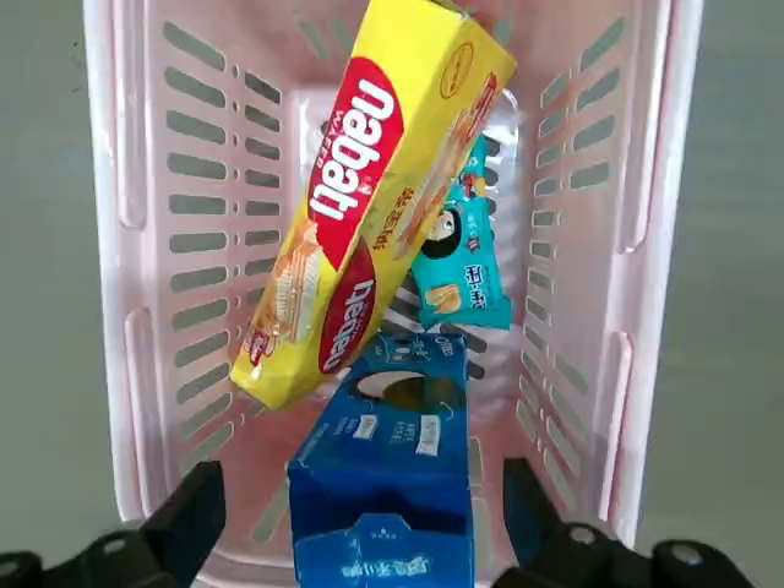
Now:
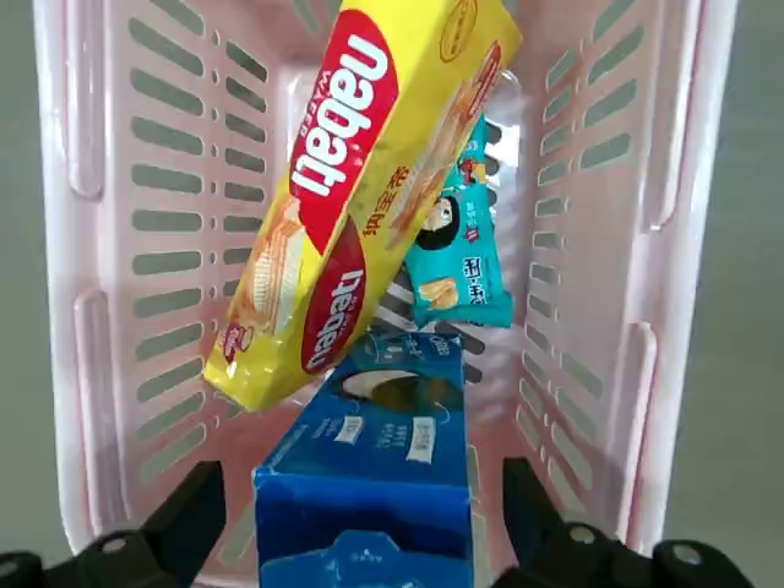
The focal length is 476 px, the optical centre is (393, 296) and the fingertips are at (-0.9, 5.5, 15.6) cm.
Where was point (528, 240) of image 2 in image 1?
[526, 247]
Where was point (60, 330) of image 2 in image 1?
[113, 342]
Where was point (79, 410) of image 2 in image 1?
[130, 412]
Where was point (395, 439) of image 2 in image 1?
[405, 435]
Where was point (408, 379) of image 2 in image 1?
[416, 379]
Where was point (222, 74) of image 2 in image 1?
[241, 103]
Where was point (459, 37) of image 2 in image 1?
[458, 76]
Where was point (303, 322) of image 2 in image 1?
[320, 329]
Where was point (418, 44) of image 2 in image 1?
[421, 89]
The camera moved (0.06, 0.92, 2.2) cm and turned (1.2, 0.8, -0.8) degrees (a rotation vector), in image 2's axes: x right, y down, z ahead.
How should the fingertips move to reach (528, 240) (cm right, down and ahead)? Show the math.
Match in image 1: (526, 247)
Lens distortion: small
Corrected for the turn = (526, 247) rotated by (-1.2, -0.8, 0.8) degrees = (519, 259)
Parallax in y = 259 − 240 = 19 px
Pixels from centre = 259 − 296 = -37 px
Depth = (focal length × move down − pixels from centre × move ahead) ÷ parallax = (476 × 0.92 − (-37) × 2.2) ÷ 19 = (437.92 − (-81.4)) ÷ 19 = 519.32 ÷ 19 = 27.3 cm
Right of the camera = (x − centre x) × depth ÷ focal length = (528 − 393) × 27.3 ÷ 476 = 7.7 cm
Down from the camera = (y − centre y) × depth ÷ focal length = (240 − 296) × 27.3 ÷ 476 = -3.2 cm
From the fingertips = (right, down, depth) − fingertips = (7.7, -3.2, 27.3) − (-0.9, 5.5, 15.6) = (8.6, -8.7, 11.7) cm
Would closing now pinch that exact spot? no
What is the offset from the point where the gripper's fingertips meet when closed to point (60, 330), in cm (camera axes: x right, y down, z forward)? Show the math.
Match in image 1: (113, 342)
Lens distortion: small
Corrected for the turn = (113, 342) rotated by (-1.2, -0.8, 0.8) degrees = (103, 349)
Parallax in x = 103 − 60 = 43 px
Pixels from centre = 103 − 393 = -290 px
Depth = (focal length × move right − pixels from centre × move ahead) ÷ parallax = (476 × 0.06 − (-290) × 2.2) ÷ 43 = (28.56 − (-638)) ÷ 43 = 666.56 ÷ 43 = 15.5 cm
Right of the camera ≈ -11.0 cm
Down from the camera ≈ 1.1 cm
From the fingertips = (right, down, depth) − fingertips = (-11.0, 1.1, 15.5) − (-0.9, 5.5, 15.6) = (-10.1, -4.4, -0.1) cm
Would closing now pinch that exact spot? no
